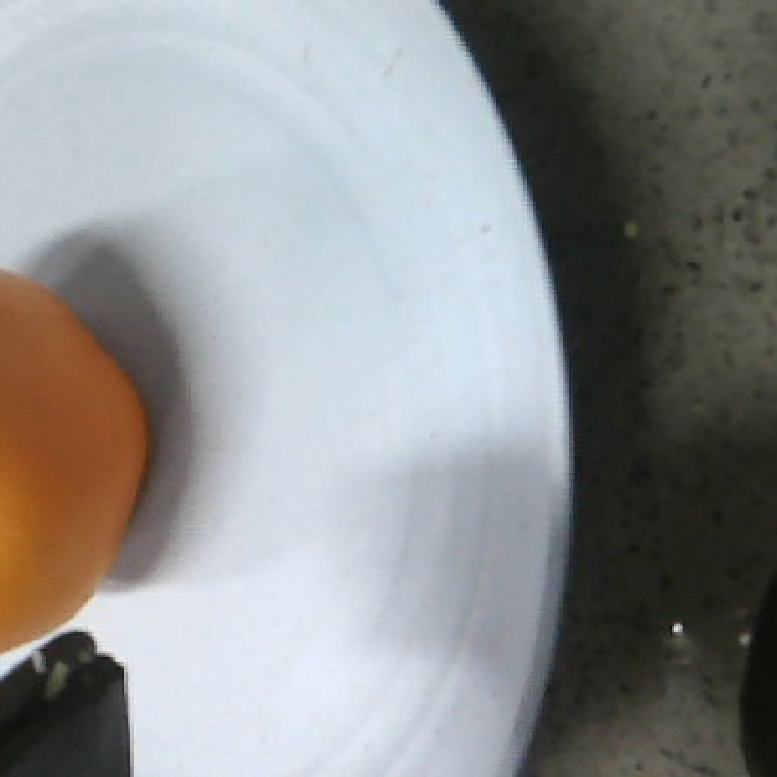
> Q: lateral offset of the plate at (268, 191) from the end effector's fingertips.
3.1 centimetres left
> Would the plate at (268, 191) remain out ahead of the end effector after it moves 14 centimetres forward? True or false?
False
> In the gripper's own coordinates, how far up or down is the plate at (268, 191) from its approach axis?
5.1 centimetres up
